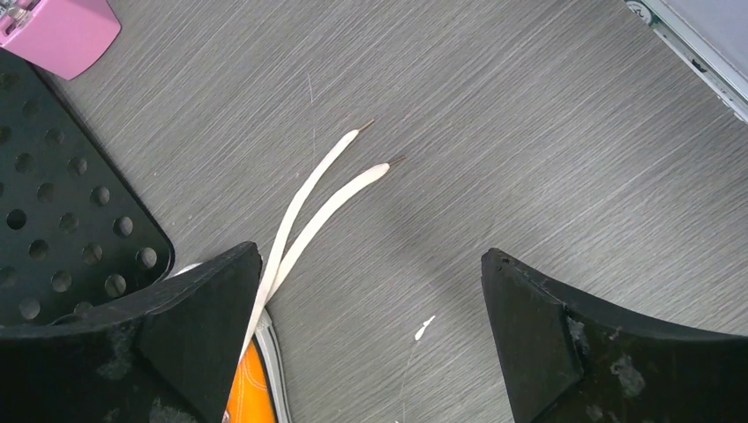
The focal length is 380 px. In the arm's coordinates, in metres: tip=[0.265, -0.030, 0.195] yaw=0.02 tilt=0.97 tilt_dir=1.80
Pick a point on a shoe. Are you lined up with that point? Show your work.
Shoe: pixel (258, 404)
Going straight down, the gripper lands at: (434, 244)
Gap right in the picture ≈ -0.149 m
Gap up in the picture ≈ -0.141 m
Picture right, in the arm's axes = (cos(yaw), sin(yaw)) = (cos(0.02), sin(0.02)) = (1.000, 0.020)
Picture up, in the arm's axes = (-sin(yaw), cos(yaw)) = (-0.020, 1.000)
Move = gap right × picture right + gap up × picture up = -0.149 × (1.000, 0.020) + (-0.141) × (-0.020, 1.000) = (-0.146, -0.144) m
New position = tip + move = (0.265, -0.030) + (-0.146, -0.144) = (0.119, -0.174) m
Distance to move = √((-0.146)² + (-0.144)²) = 0.205 m
Lined up (within 0.02 m)? 0.205 ≥ 0.02, so no
